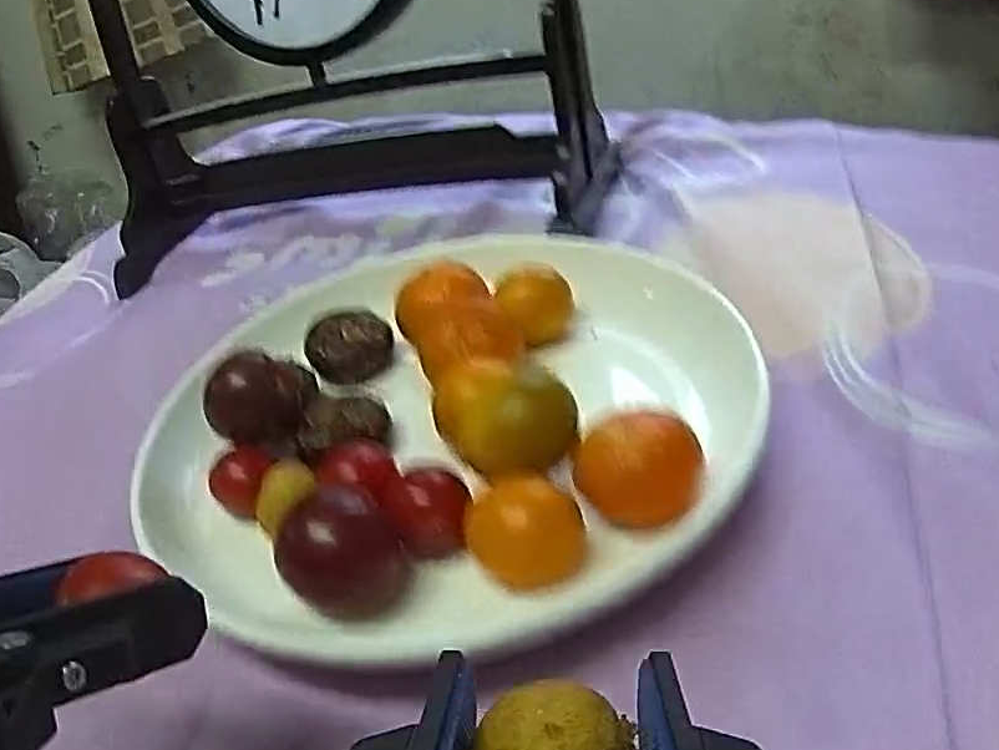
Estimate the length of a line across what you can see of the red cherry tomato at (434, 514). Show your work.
Actual span: about 3.1 cm
Endpoints: (409, 471), (455, 550)
Span in pixels = sqrt((455 - 409)^2 + (550 - 471)^2) = 91 px
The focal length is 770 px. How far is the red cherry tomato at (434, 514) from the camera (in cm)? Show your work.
Distance = focal length * actual span / span in pixels = 770 * 3.1 / 91 = 26.2 cm
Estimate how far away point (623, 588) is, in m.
0.213
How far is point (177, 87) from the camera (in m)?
1.119
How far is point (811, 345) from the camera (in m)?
0.330
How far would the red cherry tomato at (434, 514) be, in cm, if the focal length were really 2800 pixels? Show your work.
Distance = focal length * actual span / span in pixels = 2800 * 3.1 / 91 = 95.4 cm
